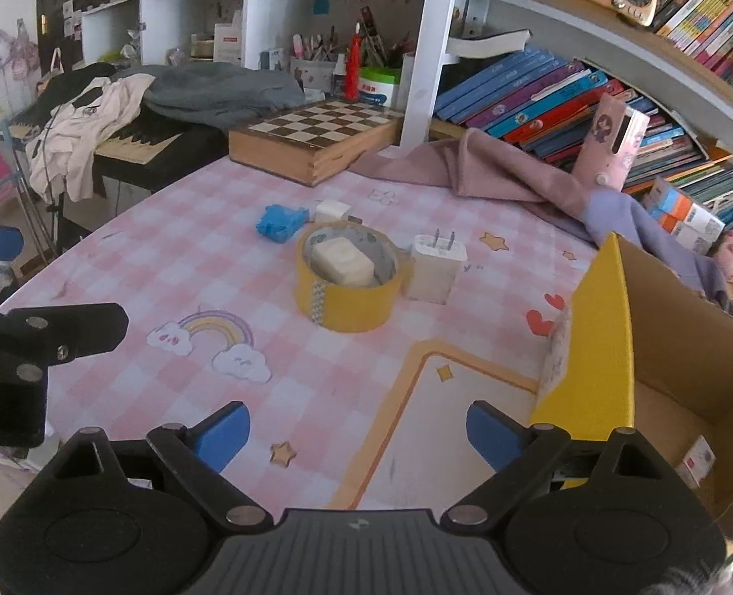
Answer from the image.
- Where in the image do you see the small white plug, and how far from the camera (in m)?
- (333, 211), 0.374 m
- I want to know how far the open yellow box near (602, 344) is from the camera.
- ~0.185 m
